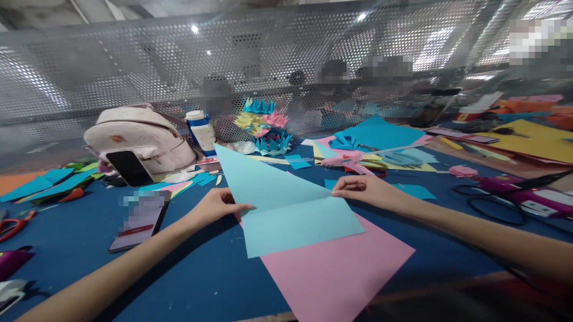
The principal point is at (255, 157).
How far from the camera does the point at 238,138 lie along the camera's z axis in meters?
0.612

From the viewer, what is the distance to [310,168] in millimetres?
429

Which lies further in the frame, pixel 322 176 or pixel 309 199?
pixel 322 176

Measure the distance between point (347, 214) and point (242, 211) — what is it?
20.1cm

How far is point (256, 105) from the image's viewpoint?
0.433 m

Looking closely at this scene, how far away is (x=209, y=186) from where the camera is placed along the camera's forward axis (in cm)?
40.9

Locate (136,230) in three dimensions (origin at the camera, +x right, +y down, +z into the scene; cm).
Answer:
(-24.3, 19.6, 28.3)

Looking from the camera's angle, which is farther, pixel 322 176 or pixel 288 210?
pixel 322 176

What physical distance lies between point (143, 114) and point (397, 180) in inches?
28.26

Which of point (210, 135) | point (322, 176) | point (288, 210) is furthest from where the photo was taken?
point (210, 135)

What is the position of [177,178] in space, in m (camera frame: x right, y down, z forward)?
(-0.243, 0.083, 0.433)

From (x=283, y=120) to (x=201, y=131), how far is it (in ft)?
0.962

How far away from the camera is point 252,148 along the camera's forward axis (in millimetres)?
548

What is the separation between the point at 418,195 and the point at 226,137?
62.7cm

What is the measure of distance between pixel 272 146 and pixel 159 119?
1.195ft

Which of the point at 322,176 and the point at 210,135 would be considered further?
the point at 210,135

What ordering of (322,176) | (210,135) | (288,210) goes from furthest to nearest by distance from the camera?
(210,135)
(322,176)
(288,210)

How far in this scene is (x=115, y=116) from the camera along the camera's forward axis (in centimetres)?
37.5

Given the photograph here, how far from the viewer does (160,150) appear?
41.8cm

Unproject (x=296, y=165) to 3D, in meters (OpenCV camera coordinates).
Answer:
(0.132, 0.031, 0.446)

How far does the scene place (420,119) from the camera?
2.062ft

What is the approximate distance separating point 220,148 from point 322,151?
388 mm

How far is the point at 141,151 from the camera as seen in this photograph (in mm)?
398
